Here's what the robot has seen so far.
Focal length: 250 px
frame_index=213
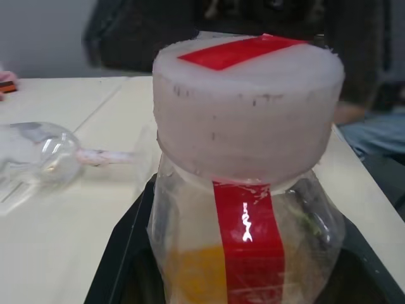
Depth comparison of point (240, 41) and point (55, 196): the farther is point (55, 196).
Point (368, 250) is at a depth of 62 mm.
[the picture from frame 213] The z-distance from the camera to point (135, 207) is 70 mm.
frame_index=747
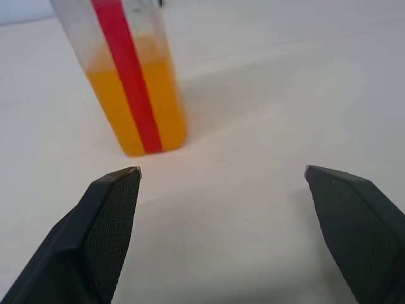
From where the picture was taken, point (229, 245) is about 103 mm away.
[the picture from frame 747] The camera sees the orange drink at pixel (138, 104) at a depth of 134 mm.
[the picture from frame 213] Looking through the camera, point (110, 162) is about 254 mm away.
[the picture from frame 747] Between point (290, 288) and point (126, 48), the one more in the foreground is point (290, 288).
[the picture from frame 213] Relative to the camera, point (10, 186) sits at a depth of 285 mm.
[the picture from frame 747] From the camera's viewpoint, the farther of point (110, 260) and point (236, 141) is point (236, 141).
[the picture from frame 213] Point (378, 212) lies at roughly 230 mm from the camera.
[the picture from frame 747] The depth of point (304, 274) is 90 mm.
